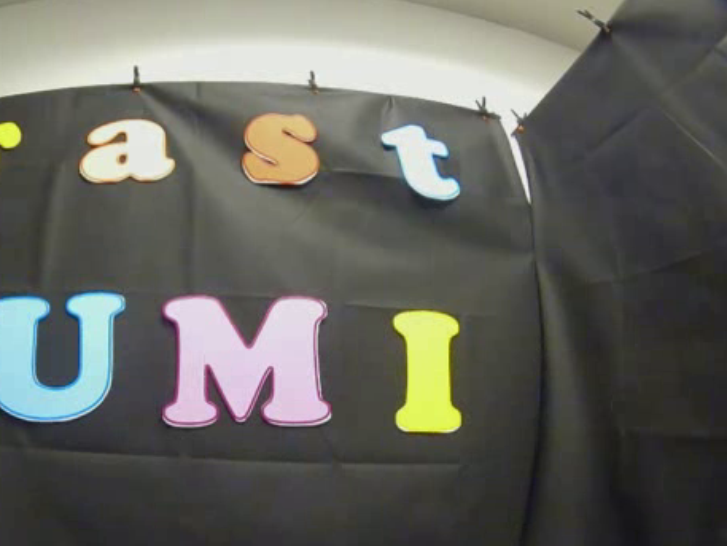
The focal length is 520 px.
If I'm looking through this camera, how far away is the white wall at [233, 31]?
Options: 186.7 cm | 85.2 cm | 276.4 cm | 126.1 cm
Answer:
186.7 cm
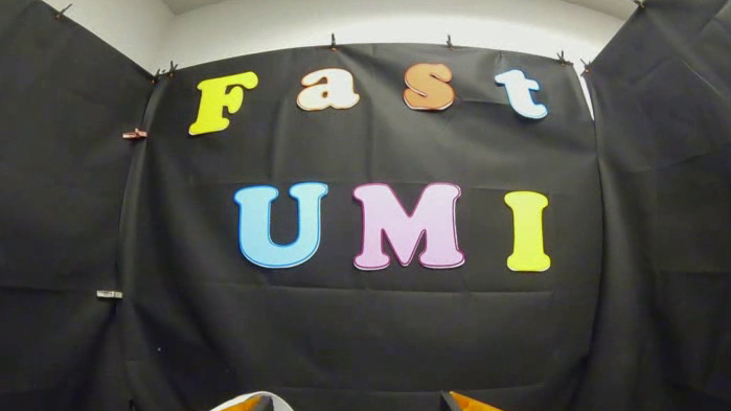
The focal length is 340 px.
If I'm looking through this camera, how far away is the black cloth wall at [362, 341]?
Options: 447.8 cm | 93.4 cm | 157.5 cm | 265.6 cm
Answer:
93.4 cm
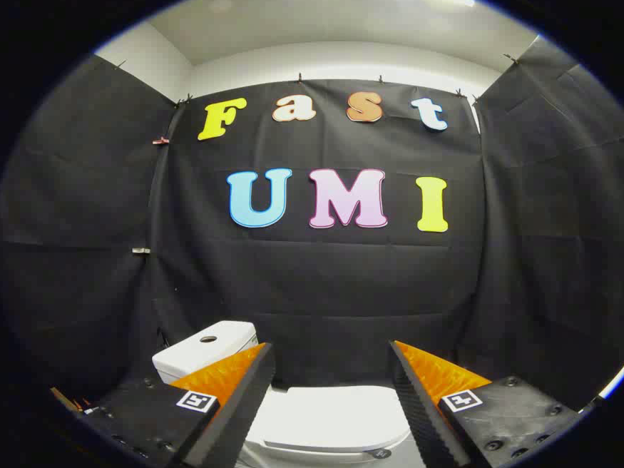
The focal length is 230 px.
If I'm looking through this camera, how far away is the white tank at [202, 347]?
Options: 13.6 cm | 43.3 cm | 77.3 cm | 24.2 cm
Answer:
43.3 cm
